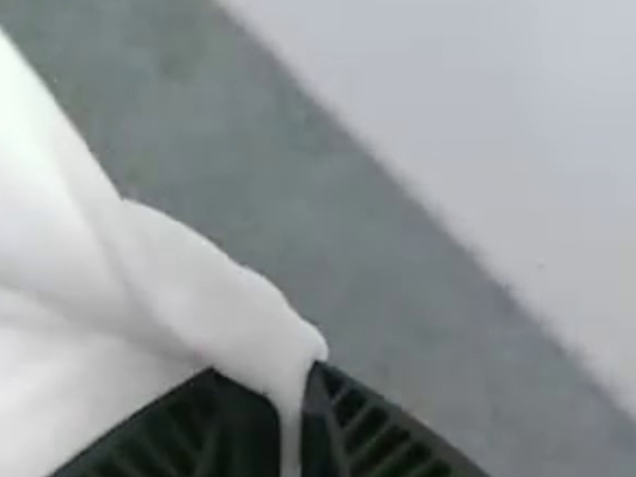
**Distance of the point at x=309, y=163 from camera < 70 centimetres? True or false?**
True

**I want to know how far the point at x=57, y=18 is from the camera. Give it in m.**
The camera is separated from the point at x=57, y=18 by 0.431 metres.

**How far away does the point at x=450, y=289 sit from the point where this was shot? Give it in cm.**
The distance between the lens and the point at x=450, y=289 is 54.6 centimetres.

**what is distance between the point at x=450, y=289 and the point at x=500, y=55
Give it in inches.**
Measured point to point, the point at x=450, y=289 and the point at x=500, y=55 are 5.6 inches apart.

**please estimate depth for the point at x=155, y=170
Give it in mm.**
The distance from the camera to the point at x=155, y=170 is 444 millimetres.

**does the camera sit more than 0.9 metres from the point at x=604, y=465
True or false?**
False

